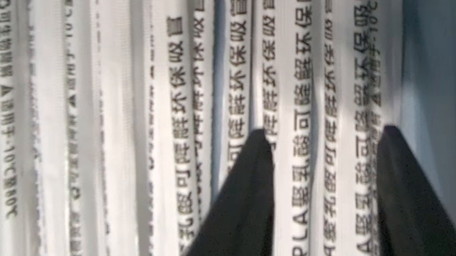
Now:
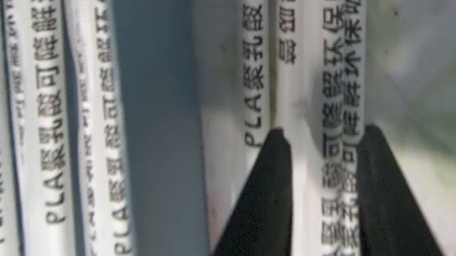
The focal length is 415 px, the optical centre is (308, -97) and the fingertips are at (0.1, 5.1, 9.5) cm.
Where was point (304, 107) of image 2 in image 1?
out of view
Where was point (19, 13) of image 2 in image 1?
[282, 64]
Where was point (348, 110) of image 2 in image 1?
out of view
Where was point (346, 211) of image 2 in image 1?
out of view
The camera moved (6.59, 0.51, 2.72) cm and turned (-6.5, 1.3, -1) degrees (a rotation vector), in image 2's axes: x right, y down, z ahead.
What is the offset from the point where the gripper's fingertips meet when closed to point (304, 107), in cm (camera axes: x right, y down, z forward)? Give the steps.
Match in image 1: out of view, so can't triangulate
Estimated depth ≈ 10.9 cm
Right of the camera ≈ -0.1 cm
Down from the camera ≈ 5.0 cm
Offset = (right, down, depth) − fingertips = (-0.1, 5.0, 10.9) − (0.1, 5.1, 9.5) = (-0.2, -0.1, 1.4) cm
Between the fingers? maybe
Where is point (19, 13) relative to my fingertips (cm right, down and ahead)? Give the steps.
Match in image 1: (282, 64)
Lens distortion: small
With the camera's turn undone = (282, 64) rotated by (6.5, -1.3, 1) degrees = (271, 12)
Disparity in x = 271 − 19 = 252 px
Pixels from centre = 271 − 308 = -37 px
Depth = (focal length × move right − pixels from centre × move ahead) ÷ disparity = (415 × 6.59 − (-37) × 2.72) ÷ 252 = (2734.85 − (-100.64)) ÷ 252 = 2835.49 ÷ 252 = 11.3 cm
Right of the camera ≈ -7.9 cm
Down from the camera ≈ 2.8 cm
Offset = (right, down, depth) − fingertips = (-7.9, 2.8, 11.3) − (0.1, 5.1, 9.5) = (-8.0, -2.3, 1.8) cm
Between the fingers? no
